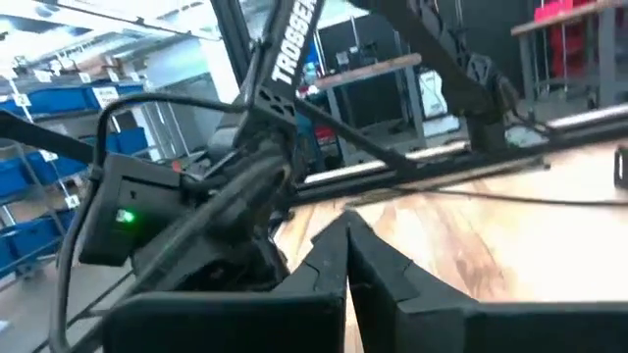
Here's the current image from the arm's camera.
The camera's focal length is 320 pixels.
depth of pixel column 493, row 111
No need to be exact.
0.5 metres.
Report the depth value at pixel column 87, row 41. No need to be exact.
3.6 metres.
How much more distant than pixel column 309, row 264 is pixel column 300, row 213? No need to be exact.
0.5 metres.
